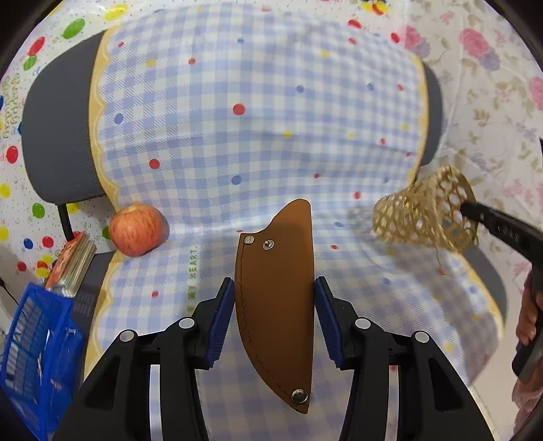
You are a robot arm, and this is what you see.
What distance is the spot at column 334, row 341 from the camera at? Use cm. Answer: 7.3 cm
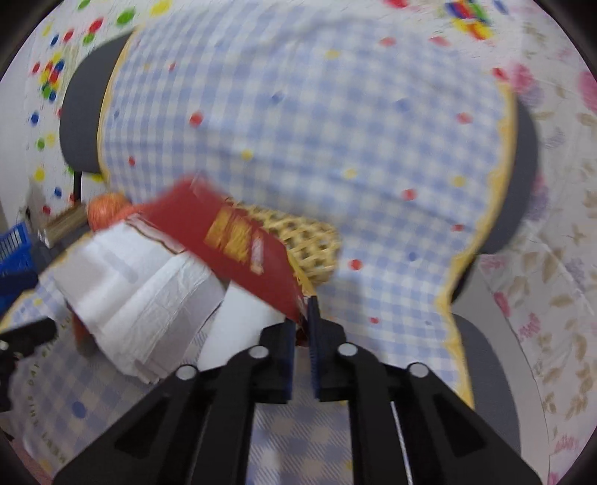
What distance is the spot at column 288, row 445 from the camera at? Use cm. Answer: 12.6 cm
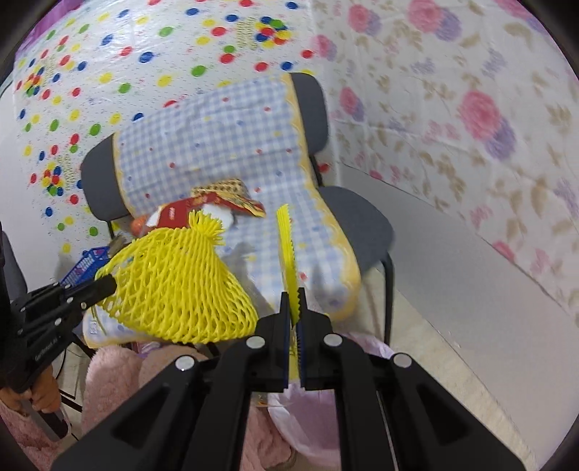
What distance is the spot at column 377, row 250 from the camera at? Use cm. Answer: 35.3 cm
